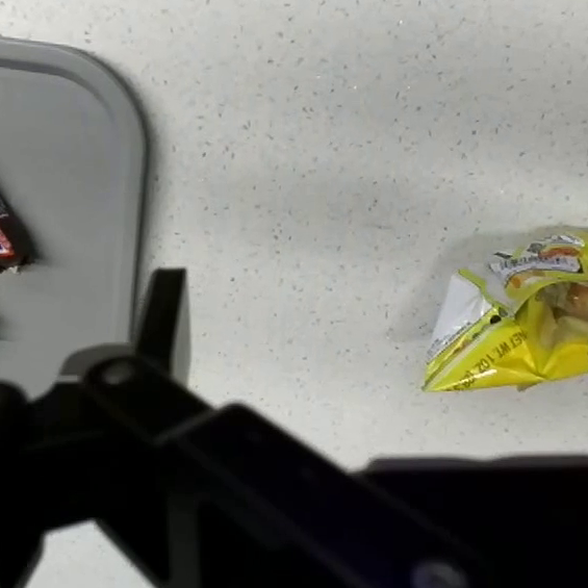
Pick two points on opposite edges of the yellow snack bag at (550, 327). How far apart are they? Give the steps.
Physical size ≈ 8.2 cm
Edge pixels: (546, 236), (553, 382)
Size in pixels = sqrt((553 - 546)^2 + (382 - 236)^2) = 146 px
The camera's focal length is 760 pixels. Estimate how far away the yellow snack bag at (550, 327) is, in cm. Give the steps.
Distance from the camera = focal length * physical size / size in pixels = 760 * 8.2 / 146 = 42.7 cm
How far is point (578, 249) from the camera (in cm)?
41.2
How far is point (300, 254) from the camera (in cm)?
46.8
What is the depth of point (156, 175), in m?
0.451
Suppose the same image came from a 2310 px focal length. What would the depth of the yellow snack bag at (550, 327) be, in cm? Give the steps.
Distance from the camera = focal length * physical size / size in pixels = 2310 * 8.2 / 146 = 129.7 cm
